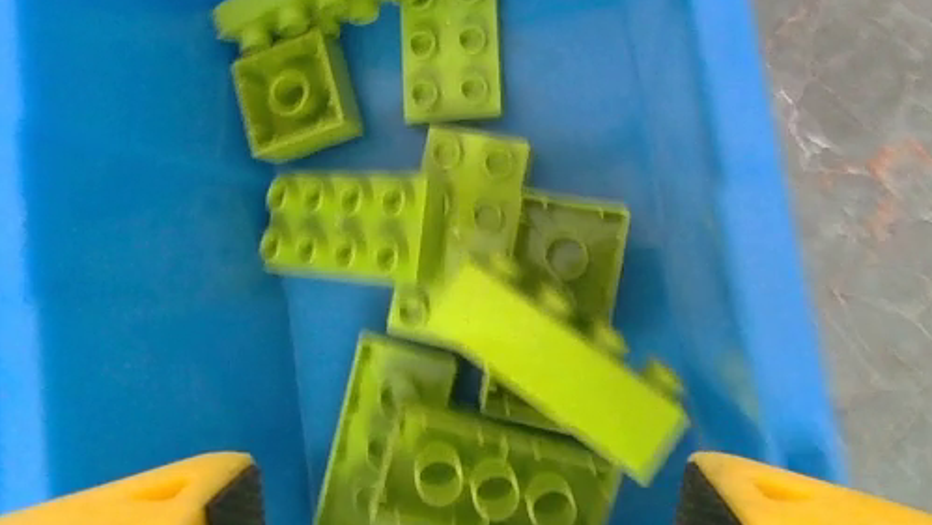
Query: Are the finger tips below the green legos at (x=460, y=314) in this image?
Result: yes
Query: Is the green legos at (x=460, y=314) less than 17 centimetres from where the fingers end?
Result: yes
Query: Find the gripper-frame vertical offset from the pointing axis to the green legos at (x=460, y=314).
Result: 2.8 centimetres down
